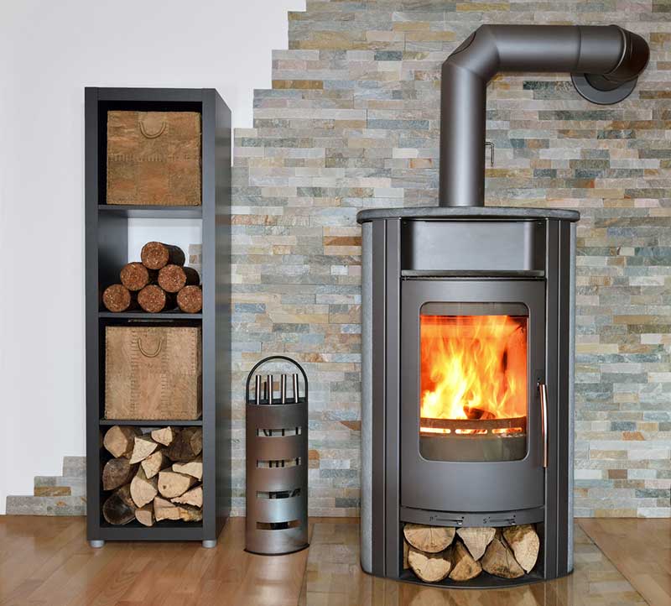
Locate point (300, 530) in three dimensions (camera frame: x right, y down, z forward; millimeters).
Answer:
(-126, 822, 2621)

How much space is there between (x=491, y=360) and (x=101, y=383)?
1.40 meters

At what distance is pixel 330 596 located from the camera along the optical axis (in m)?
2.21

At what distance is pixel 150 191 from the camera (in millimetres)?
2646

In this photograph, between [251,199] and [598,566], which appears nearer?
[598,566]

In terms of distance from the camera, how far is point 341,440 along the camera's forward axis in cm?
299

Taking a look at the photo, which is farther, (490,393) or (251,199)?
(251,199)

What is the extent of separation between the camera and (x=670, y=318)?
2986 millimetres

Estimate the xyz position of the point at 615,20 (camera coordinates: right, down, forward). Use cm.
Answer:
(114, -115, 295)

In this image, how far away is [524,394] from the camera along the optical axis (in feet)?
7.75

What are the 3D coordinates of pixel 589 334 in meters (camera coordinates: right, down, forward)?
(1.05, 0.13, 2.98)

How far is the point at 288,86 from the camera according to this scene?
2953 mm

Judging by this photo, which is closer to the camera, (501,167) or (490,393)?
(490,393)

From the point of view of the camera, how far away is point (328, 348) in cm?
299

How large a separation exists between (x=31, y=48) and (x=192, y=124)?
2.83 feet

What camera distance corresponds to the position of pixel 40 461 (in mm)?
2973

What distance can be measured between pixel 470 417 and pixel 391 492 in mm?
356

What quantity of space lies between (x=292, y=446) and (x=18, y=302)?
4.26 feet

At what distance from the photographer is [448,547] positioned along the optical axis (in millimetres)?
2371

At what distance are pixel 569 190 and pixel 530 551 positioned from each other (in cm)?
145

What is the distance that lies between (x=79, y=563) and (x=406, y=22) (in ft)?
7.85
